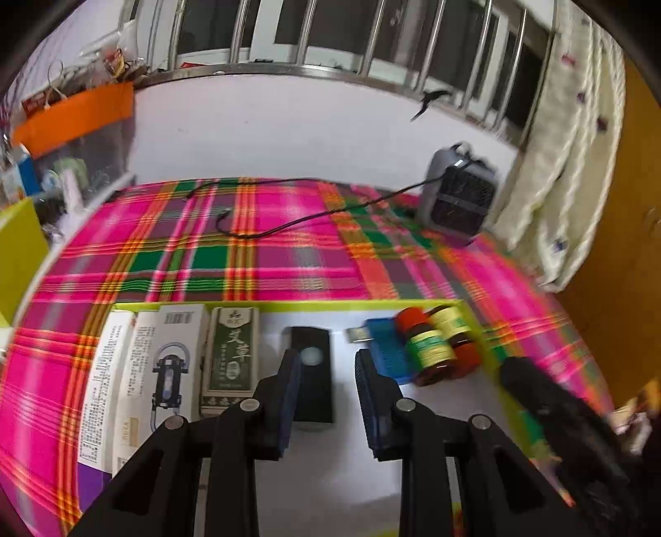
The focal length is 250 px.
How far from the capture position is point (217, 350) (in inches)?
5.13

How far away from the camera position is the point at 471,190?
0.986 feet

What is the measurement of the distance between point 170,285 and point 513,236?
852 millimetres

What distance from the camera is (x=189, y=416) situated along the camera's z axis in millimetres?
92

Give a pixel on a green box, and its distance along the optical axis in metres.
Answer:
[234,351], 0.132 metres

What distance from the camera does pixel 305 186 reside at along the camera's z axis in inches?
15.50

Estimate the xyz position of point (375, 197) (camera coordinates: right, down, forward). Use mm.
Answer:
(84, -162, 415)

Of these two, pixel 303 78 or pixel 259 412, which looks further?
pixel 303 78

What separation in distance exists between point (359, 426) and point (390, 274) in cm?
16.6

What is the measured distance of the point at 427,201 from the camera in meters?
0.329

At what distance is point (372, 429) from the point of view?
0.073 metres

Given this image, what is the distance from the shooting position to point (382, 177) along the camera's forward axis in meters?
0.568

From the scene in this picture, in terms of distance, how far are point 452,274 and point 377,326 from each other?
16.2 cm

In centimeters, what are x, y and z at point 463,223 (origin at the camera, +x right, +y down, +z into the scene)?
(20.6, -10.1, 33.5)

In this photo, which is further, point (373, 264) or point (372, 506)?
point (373, 264)

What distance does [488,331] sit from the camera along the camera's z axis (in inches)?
9.05

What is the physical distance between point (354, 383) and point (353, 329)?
0.140 feet

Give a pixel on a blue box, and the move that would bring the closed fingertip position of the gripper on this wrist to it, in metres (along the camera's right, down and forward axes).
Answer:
(386,347), offset (0.043, 0.006, 0.045)

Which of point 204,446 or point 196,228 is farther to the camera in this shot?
point 196,228
